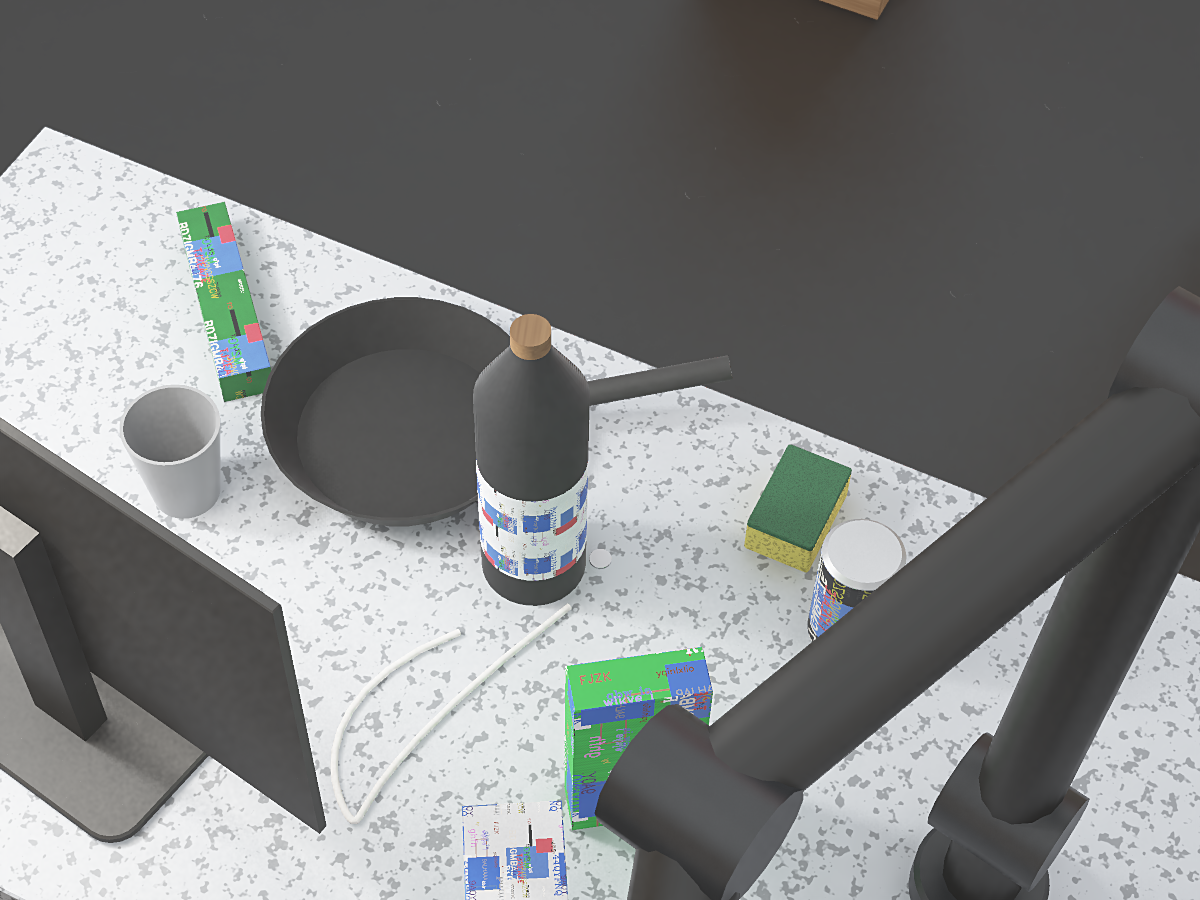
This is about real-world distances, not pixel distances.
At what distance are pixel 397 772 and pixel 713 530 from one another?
1.131ft

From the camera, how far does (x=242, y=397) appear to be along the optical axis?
72.79 inches

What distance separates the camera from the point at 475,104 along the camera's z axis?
2911 mm

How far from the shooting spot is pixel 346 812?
161.4 cm

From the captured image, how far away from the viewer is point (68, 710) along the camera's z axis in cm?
160.7

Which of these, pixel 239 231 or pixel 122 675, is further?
pixel 239 231

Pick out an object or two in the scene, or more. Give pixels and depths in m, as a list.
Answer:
- cup (171, 438): 1.777 m
- sponge (797, 508): 1.745 m

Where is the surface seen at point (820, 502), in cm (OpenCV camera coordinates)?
(18.5, 4.4, 174.9)

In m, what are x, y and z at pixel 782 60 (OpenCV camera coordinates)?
(0.260, -0.555, 2.973)

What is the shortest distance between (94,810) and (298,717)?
31.2 centimetres

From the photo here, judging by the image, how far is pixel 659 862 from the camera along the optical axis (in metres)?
1.11

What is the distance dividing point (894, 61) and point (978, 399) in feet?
1.98

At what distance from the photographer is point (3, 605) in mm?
1516

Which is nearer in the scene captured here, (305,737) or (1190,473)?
(1190,473)

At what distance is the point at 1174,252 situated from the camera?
9.109 feet

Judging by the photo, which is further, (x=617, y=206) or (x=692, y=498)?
(x=617, y=206)

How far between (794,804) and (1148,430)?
278mm

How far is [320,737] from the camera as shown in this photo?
1.66 m
